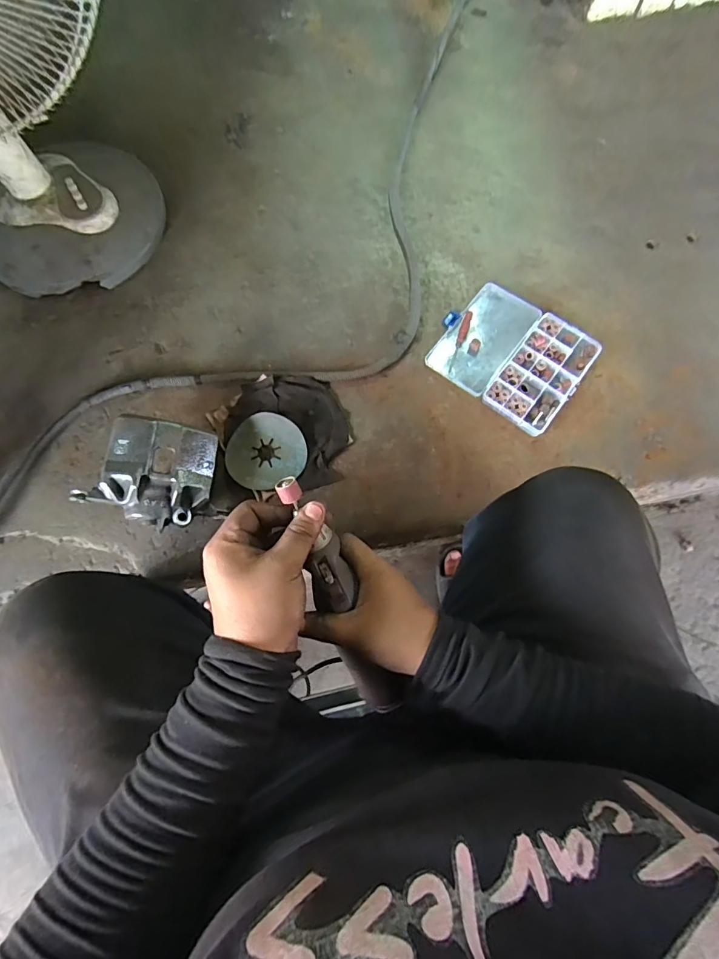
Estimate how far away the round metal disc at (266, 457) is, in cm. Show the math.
Edge pixels: (224, 452), (307, 452)
Real size: about 11.3 cm
Size in the image = 307 - 224 = 83 px
Focal length: about 440 px
Distance from the camera = focal length * real size / size in the image = 440 * 11.3 / 83 = 59.9 cm
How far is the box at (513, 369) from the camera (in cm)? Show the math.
Edge pixels: (448, 316), (572, 397)
Real size: about 21.7 cm
Size in the image = sqrt((572 - 448)^2 + (397 - 316)^2) = 148 px
Distance from the camera = focal length * real size / size in the image = 440 * 21.7 / 148 = 64.5 cm
